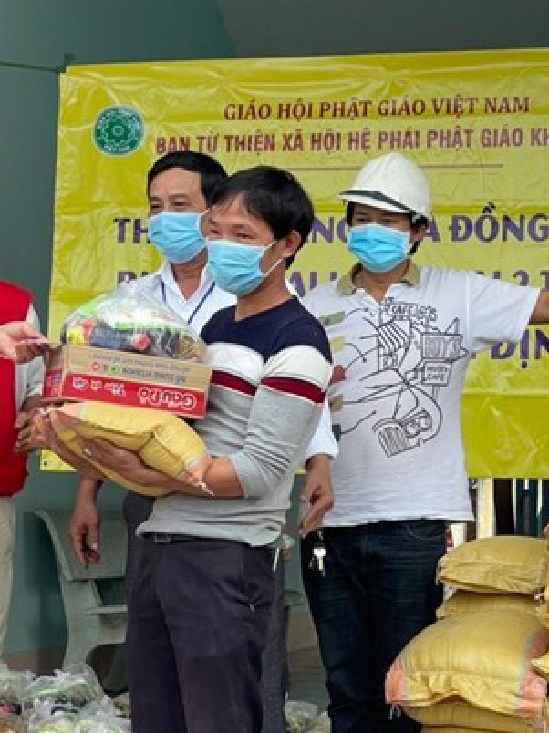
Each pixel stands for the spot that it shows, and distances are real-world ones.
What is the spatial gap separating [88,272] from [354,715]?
2240mm

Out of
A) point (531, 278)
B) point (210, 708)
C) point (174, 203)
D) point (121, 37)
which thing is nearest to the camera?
point (210, 708)

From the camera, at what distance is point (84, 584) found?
25.8 feet

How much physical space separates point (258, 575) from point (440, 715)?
2.68 ft

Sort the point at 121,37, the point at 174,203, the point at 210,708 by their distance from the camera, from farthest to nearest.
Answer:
the point at 121,37 > the point at 174,203 > the point at 210,708

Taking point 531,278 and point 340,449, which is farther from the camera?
point 531,278

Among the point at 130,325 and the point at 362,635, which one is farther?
the point at 362,635

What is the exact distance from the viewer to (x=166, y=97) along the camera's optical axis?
6.51 metres

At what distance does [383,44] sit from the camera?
941cm

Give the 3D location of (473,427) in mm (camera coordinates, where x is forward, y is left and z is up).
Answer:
(6196, -604, -185)

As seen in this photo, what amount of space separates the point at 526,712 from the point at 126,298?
1.23 meters

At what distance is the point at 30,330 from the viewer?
4.24 m

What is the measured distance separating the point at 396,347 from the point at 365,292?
0.16 meters

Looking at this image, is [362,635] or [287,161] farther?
[287,161]

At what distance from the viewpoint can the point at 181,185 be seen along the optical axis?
179 inches

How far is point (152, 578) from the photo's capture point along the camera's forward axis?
12.3 ft

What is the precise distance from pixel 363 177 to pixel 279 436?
1168mm

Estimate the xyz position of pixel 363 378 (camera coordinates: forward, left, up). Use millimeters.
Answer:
(4706, -207, -27)

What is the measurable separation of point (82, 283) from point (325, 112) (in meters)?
0.96

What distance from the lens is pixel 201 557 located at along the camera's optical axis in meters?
3.65

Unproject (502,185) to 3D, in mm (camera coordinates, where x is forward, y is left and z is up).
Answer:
(6196, -694, 553)

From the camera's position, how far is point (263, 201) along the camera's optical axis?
12.1 feet

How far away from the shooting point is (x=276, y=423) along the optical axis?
3.60 m
